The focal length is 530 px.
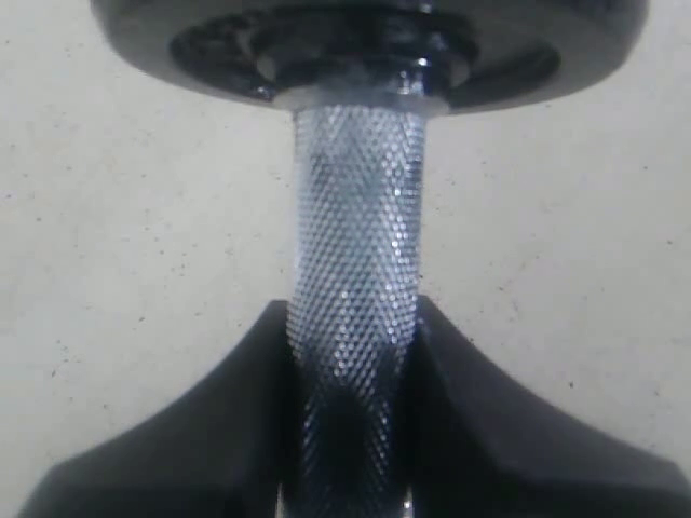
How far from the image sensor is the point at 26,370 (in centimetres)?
17.8

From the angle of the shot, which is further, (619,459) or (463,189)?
(463,189)

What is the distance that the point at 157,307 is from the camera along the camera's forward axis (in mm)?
181

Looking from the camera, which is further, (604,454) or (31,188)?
(31,188)

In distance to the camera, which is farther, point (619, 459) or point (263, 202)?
point (263, 202)

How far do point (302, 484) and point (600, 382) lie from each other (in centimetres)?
10.7

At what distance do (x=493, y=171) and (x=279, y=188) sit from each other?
0.075 metres

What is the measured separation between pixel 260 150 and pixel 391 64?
11.8 centimetres

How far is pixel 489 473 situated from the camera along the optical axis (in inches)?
2.43

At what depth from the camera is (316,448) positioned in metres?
0.094

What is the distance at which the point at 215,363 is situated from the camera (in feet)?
0.567

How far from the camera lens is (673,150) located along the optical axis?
17.9cm

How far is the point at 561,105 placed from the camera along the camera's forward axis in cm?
18.8

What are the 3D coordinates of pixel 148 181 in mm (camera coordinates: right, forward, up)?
(-73, 200, 20)

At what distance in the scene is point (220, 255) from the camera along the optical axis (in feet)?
0.609

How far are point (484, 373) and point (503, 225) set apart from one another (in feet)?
0.327

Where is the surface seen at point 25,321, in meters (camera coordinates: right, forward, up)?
(-0.109, 0.184, -0.030)
